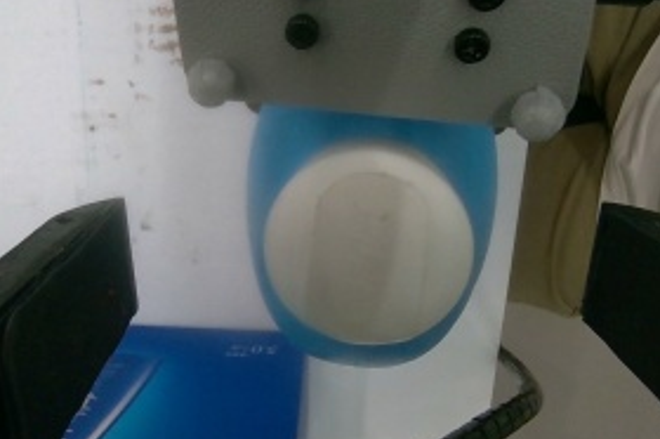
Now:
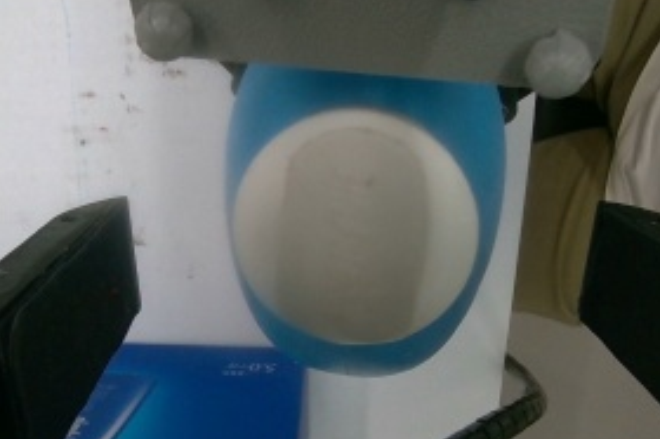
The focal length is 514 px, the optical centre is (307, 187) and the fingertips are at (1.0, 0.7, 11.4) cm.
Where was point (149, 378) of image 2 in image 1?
[155, 358]
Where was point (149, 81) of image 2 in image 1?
[158, 69]
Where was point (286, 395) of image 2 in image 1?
[287, 378]
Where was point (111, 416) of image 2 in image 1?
[118, 394]
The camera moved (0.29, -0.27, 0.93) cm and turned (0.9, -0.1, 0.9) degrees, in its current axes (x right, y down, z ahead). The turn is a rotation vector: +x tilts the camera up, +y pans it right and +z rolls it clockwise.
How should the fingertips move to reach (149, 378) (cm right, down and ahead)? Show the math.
Same point in image 1: (155, 358)
Lens distortion: small
With the camera's turn undone = (155, 358) rotated by (-0.9, 0.1, -0.9) degrees = (158, 369)
Shift in x = 158 - 149 = 9 px, too small to triangulate
Depth by eye: about 32.8 cm
Right of the camera = (x - centre x) * depth / focal length = (149 - 307) * 32.8 / 514 = -10.1 cm
Down from the camera = (y - centre y) * depth / focal length = (378 - 187) * 32.8 / 514 = 12.2 cm
From the fingertips = (right, down, depth) - fingertips = (-10.1, 12.2, 32.8) - (1.0, 0.7, 11.4) = (-11.1, 11.5, 21.4) cm
Is that point where the fingertips would close? no
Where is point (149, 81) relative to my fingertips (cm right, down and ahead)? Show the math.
Same point in image 1: (158, 69)
Lens distortion: small
With the camera's turn undone = (158, 69) rotated by (-0.9, 0.1, -0.9) degrees = (158, 80)
Shift in x = 158 - 149 = 9 px, too small to triangulate
Depth by eye: about 33.2 cm
Right of the camera = (x - centre x) * depth / focal length = (149 - 307) * 33.2 / 514 = -10.2 cm
Down from the camera = (y - centre y) * depth / focal length = (81 - 187) * 33.2 / 514 = -6.8 cm
From the fingertips = (right, down, depth) - fingertips = (-10.2, -6.8, 33.2) - (1.0, 0.7, 11.4) = (-11.2, -7.5, 21.8) cm
Is that point where the fingertips would close? no
